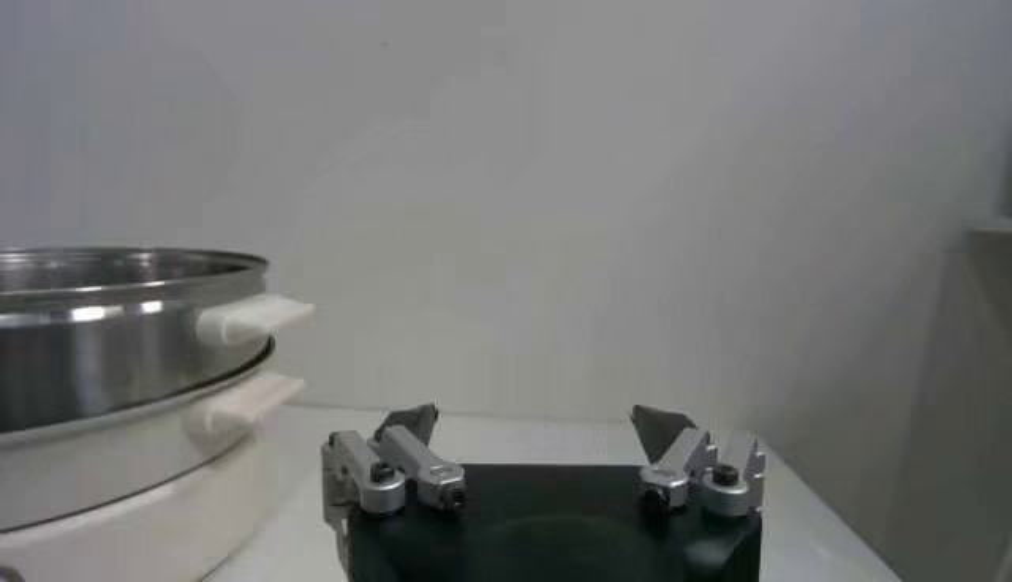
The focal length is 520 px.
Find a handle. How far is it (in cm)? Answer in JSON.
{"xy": [237, 321], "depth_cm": 33.6}
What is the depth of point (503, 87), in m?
0.62
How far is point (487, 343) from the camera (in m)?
0.68
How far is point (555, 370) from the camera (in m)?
0.68
